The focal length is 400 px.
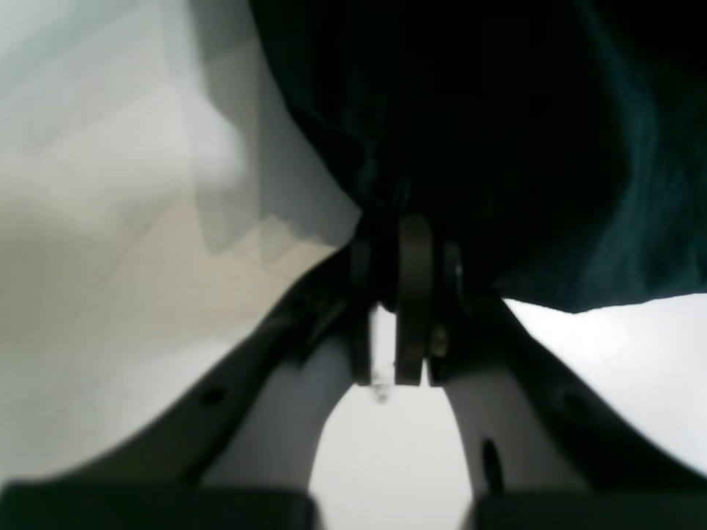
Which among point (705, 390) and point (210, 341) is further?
point (705, 390)

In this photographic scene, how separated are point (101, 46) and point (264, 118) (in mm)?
34

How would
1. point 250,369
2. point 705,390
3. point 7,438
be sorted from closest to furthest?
point 250,369
point 7,438
point 705,390

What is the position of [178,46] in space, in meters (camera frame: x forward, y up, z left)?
(0.093, 0.048, 0.038)

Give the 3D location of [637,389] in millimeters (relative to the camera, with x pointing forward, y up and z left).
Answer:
(167, -56, -128)

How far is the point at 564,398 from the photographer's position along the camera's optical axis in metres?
0.058

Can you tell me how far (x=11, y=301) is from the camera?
90 mm

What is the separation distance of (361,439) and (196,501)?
0.084m

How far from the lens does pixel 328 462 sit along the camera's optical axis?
0.385 feet

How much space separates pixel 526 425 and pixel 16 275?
0.341 ft

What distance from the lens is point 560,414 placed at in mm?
56

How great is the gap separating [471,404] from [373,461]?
5.4cm

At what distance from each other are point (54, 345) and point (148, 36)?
0.230 ft

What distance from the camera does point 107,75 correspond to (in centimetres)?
9.0

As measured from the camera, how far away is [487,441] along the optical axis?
7.5 cm

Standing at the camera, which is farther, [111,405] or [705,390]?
[705,390]

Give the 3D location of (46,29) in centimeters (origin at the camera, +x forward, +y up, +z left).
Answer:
(8.6, 4.7, 6.1)

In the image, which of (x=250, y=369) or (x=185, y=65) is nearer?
(x=250, y=369)

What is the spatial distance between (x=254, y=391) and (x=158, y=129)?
0.212ft

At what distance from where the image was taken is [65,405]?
9.5cm

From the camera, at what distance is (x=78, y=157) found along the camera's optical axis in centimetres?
9.0

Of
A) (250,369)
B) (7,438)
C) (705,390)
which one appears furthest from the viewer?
(705,390)

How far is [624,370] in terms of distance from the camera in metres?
0.163
